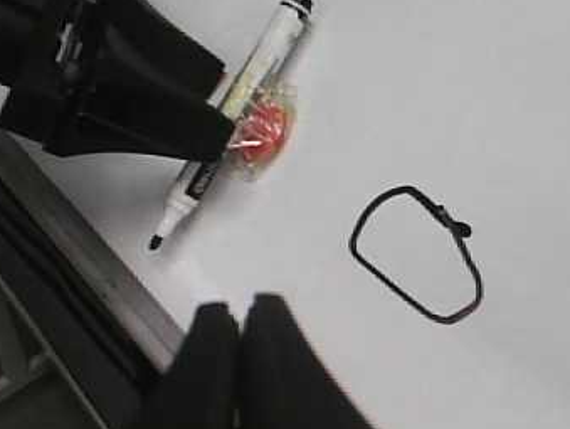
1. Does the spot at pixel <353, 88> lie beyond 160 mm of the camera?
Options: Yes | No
Yes
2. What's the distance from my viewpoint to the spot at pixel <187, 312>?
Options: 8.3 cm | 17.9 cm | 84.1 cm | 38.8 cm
38.8 cm
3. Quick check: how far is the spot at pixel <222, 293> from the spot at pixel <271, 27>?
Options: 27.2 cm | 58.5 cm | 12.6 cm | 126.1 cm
12.6 cm
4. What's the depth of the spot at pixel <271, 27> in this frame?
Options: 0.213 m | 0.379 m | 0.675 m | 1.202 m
0.379 m
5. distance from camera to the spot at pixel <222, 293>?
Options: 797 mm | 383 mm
383 mm
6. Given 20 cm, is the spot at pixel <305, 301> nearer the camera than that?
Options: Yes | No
No
